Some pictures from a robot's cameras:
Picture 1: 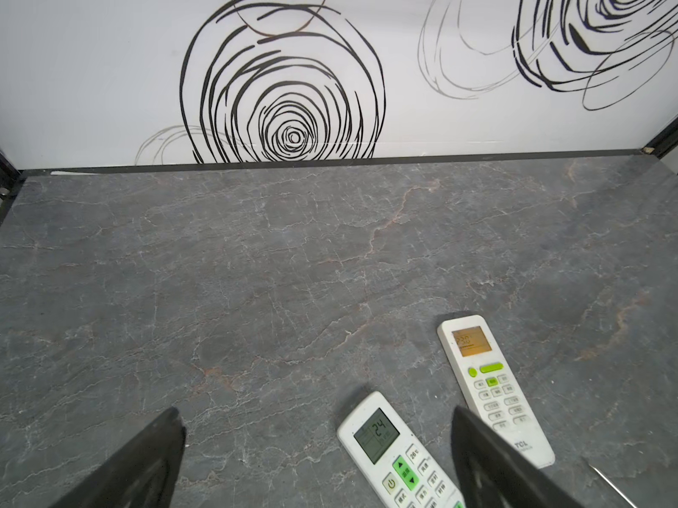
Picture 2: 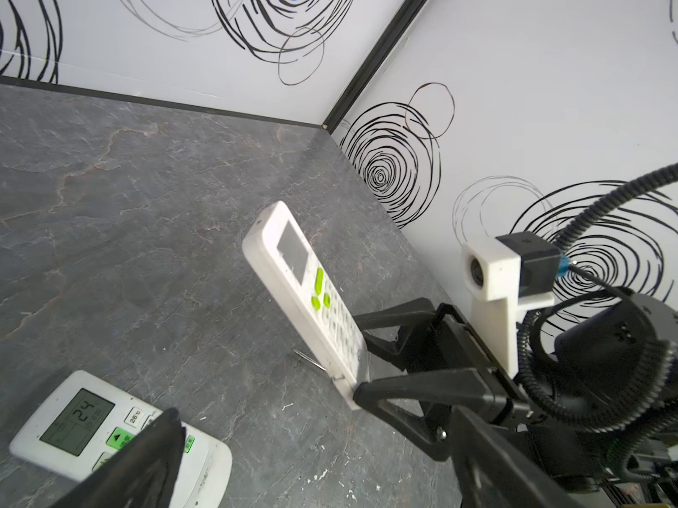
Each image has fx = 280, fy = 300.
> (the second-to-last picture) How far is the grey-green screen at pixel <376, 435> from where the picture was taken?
About 259 millimeters.
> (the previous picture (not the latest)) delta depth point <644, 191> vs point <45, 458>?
About 331 millimeters.
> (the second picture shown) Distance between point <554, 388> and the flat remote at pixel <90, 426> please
About 345 millimeters.
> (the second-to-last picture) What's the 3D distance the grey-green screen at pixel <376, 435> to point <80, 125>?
About 535 millimeters.
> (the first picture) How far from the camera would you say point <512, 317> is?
About 367 millimeters.
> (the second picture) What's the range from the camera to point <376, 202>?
About 753 millimeters.
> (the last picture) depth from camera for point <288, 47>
About 570 millimeters.
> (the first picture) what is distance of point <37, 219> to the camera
About 336 millimeters.
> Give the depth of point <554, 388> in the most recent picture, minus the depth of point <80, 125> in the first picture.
-157 millimeters.
